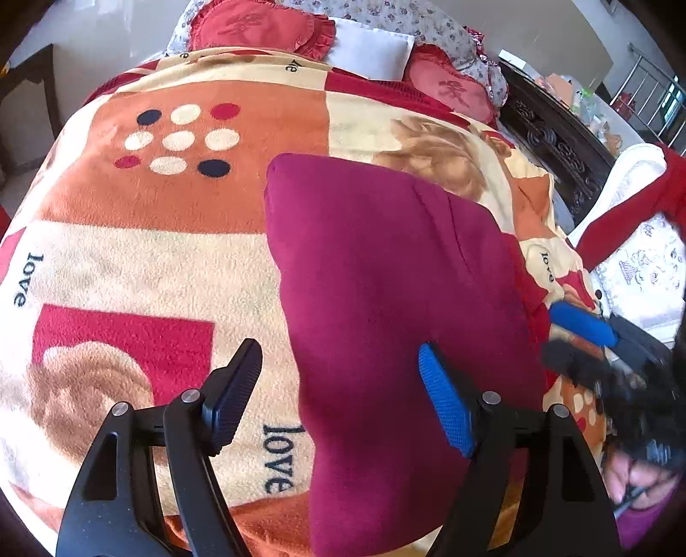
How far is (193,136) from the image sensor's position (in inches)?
9.15

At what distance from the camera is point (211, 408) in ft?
0.220

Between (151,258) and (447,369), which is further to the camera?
(151,258)

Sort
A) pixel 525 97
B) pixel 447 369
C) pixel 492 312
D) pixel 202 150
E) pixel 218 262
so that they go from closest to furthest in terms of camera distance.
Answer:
pixel 447 369
pixel 492 312
pixel 218 262
pixel 202 150
pixel 525 97

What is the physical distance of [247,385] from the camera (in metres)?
0.093

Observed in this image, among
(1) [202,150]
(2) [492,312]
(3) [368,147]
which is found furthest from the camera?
(3) [368,147]

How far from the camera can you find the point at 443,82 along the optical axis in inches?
26.85

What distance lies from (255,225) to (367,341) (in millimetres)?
154

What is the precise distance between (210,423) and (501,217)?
0.389 metres

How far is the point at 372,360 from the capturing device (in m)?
0.119

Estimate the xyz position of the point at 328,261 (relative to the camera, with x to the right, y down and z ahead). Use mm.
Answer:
(-5, -10, 136)

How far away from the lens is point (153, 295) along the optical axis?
166mm

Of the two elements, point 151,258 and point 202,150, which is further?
point 202,150

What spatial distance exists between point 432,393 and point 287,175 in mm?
160

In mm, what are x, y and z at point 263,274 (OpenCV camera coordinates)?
(-59, -5, 203)

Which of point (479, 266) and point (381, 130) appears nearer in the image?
point (479, 266)

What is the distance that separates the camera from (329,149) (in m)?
0.269

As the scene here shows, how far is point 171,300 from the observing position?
0.170m

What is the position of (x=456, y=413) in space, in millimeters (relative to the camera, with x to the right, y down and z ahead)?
(39, 44, 73)

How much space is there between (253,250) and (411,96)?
43.5 centimetres

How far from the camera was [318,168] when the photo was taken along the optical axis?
0.568 feet

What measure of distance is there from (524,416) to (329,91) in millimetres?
424

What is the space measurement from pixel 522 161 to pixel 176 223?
0.727 metres
